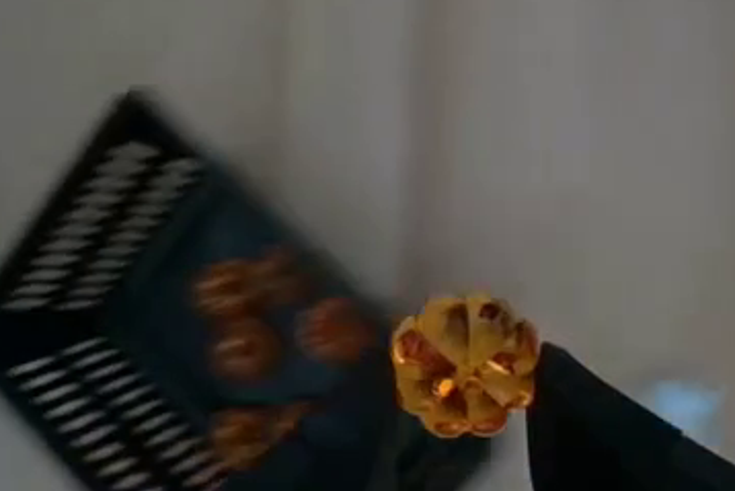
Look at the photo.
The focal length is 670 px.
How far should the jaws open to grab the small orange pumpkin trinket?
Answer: Approximately 0.021 m
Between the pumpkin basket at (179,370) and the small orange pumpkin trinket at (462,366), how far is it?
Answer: Approximately 0.183 m
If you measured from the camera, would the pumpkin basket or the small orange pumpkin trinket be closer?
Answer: The small orange pumpkin trinket
